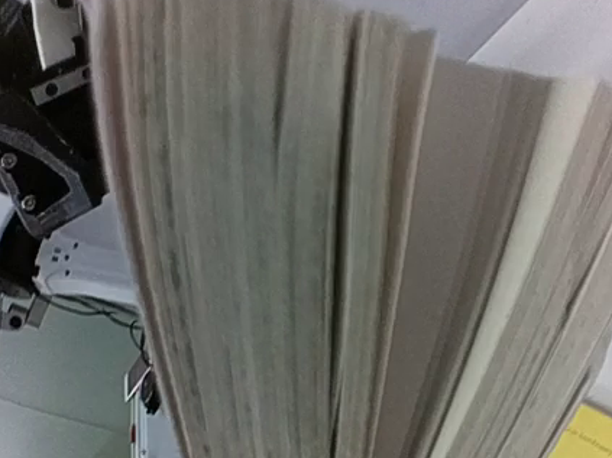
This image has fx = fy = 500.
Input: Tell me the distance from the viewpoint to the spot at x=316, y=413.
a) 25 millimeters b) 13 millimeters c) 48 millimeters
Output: c
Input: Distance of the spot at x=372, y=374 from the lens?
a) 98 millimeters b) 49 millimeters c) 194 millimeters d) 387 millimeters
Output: b
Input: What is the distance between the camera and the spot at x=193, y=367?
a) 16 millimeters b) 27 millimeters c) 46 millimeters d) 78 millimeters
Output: c
